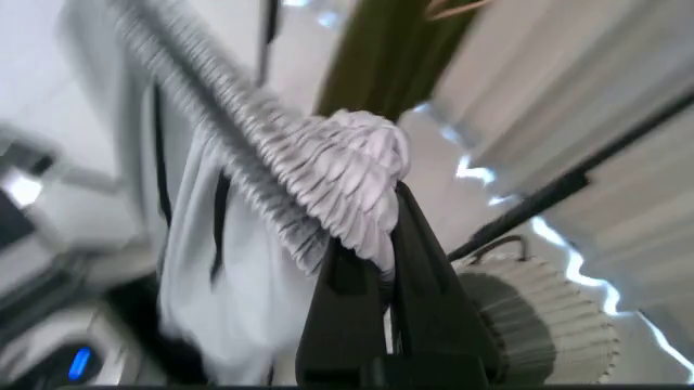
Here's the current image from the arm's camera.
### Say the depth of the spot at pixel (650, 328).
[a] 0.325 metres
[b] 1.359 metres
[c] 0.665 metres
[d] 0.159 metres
b

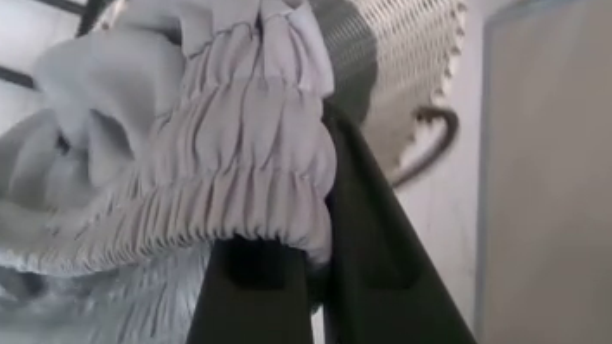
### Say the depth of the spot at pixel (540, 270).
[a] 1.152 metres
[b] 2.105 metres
a

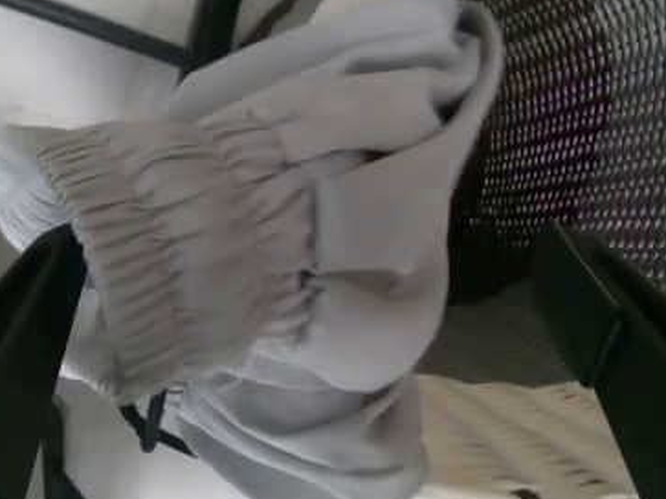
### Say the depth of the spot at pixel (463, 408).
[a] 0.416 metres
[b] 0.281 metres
b

